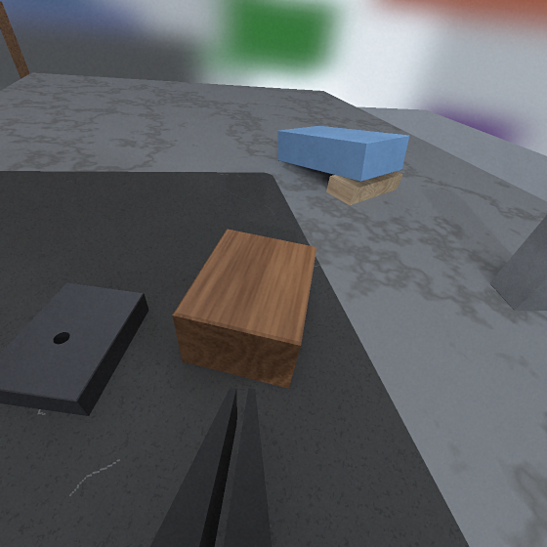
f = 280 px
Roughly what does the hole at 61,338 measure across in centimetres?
0.7 cm
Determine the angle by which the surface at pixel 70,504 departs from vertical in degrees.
90°
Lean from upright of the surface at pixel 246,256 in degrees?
90°
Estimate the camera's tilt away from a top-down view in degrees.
48°
